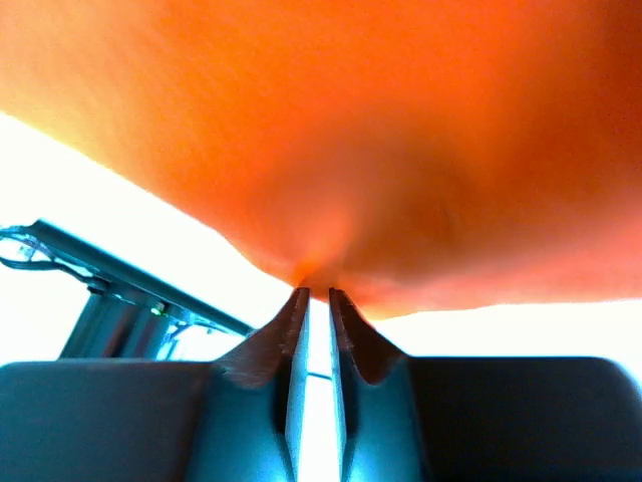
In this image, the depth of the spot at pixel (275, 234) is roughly 14 centimeters.
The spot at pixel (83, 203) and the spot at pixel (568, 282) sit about 19 centimeters from each other.
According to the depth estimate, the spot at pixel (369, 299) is 16 centimeters from the camera.
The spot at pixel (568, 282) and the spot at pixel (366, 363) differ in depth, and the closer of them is the spot at pixel (366, 363).
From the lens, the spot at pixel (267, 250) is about 15 centimeters away.
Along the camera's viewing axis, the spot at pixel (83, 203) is 16 centimeters out.
